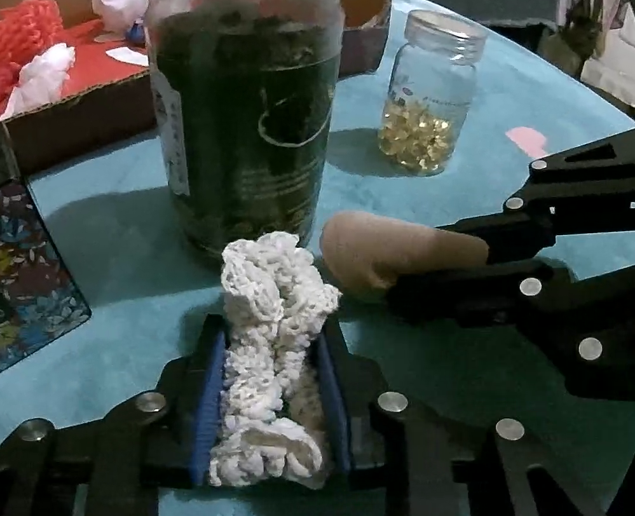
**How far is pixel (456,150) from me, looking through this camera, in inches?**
I'd say 8.7 in.

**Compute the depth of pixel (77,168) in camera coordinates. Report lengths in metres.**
Estimated at 0.166 m.

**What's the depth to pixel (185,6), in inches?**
Somewhere near 2.8 in.

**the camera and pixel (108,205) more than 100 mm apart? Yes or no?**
Yes.

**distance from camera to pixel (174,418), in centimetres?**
It's 7.4 cm away.

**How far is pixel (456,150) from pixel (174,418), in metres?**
It comes to 0.210 m.

